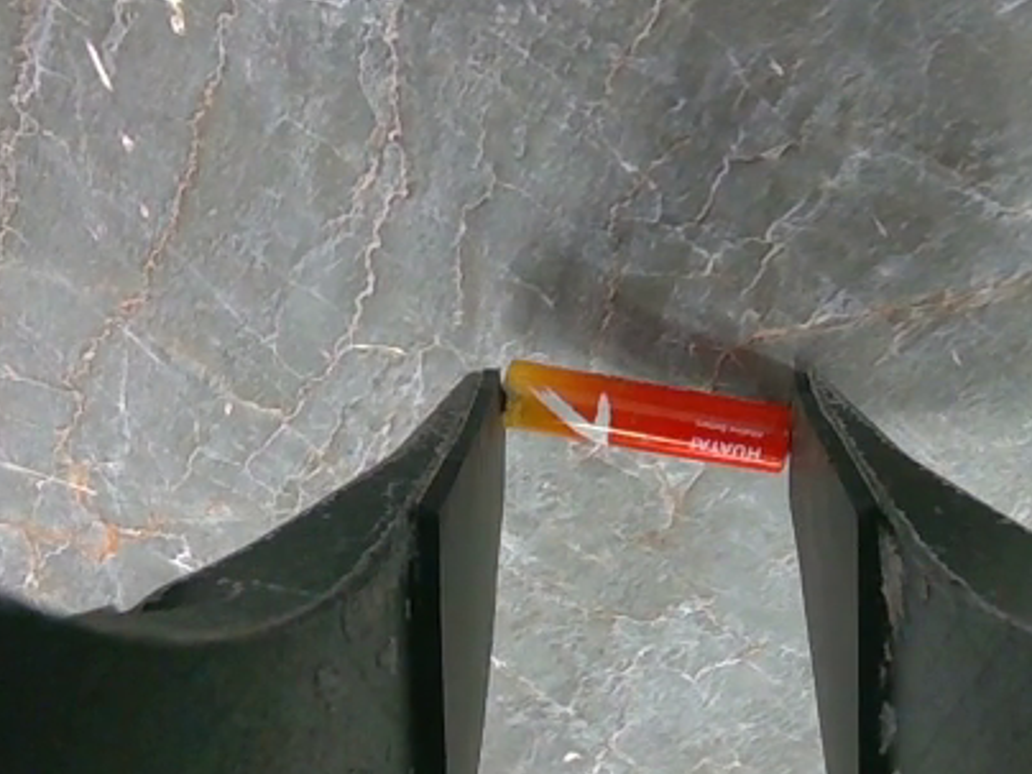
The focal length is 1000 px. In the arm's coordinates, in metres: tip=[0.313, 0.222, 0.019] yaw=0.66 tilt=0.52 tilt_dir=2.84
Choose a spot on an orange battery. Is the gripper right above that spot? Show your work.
Orange battery: pixel (593, 407)
Spot straight below the gripper: (653, 395)
Error right in the image ≈ -0.008 m
Error up in the image ≈ -0.002 m
Image right, in the arm's axes = (cos(yaw), sin(yaw)) = (cos(0.66), sin(0.66)) = (0.790, 0.613)
Image up, in the arm's axes = (-sin(yaw), cos(yaw)) = (-0.613, 0.790)
Move = error right · image right + error up · image up = -0.008 · (0.790, 0.613) + (-0.002) · (-0.613, 0.790) = (-0.005, -0.006) m
Goal = tip + move = (0.313, 0.222) + (-0.005, -0.006) = (0.308, 0.216) m
Distance to move = √((-0.005)² + (-0.006)²) = 0.008 m
Lined up (within 0.02 m)? 0.008 < 0.02, so yes
